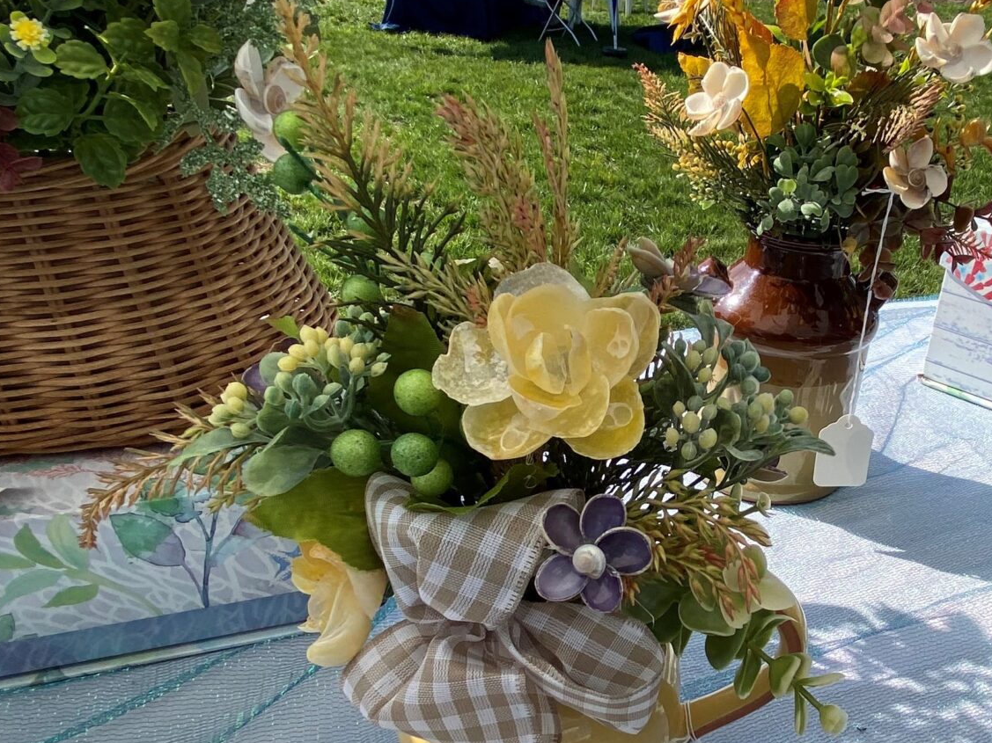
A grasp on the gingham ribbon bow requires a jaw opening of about 0.103 m.
